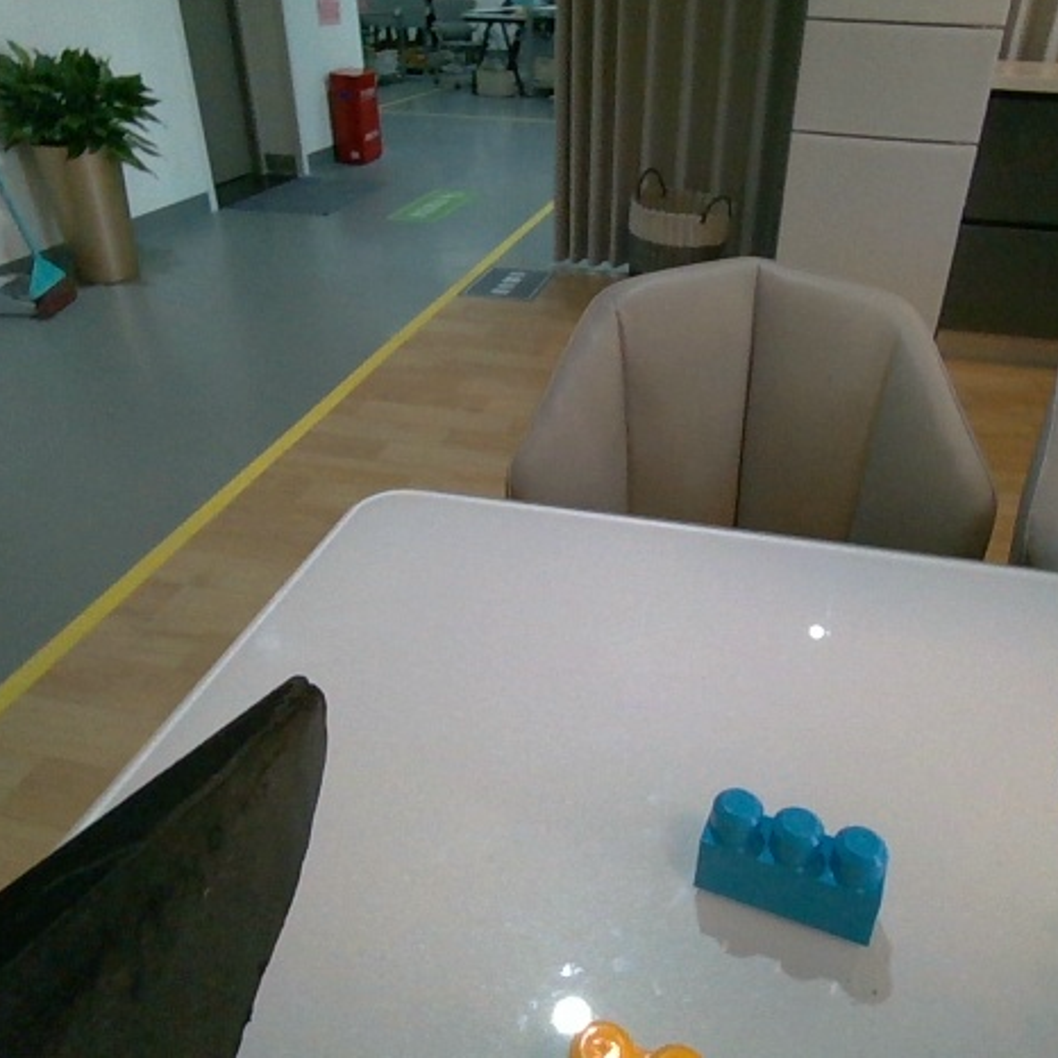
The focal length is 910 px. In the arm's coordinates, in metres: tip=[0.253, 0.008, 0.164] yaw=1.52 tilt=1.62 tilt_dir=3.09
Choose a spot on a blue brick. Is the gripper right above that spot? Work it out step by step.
Blue brick: pixel (793, 861)
Going straight down, the gripper lands: below the image
Gap right in the image ≈ 0.091 m
Gap up in the image ≈ 0.241 m
Image right, in the arm's axes = (cos(yaw), sin(yaw)) = (cos(1.52), sin(1.52)) = (0.051, 0.999)
Image up, in the arm's axes = (-sin(yaw), cos(yaw)) = (-0.999, 0.051)
Move = gap right × image right + gap up × image up = 0.091 × (0.051, 0.999) + 0.241 × (-0.999, 0.051) = (-0.236, 0.103) m
Target = tip + move = (0.253, 0.008) + (-0.236, 0.103) = (0.017, 0.111) m
Distance to move = √((-0.236)² + 0.103²) = 0.257 m
Lined up (within 0.02 m)? 0.257 ≥ 0.02, so no
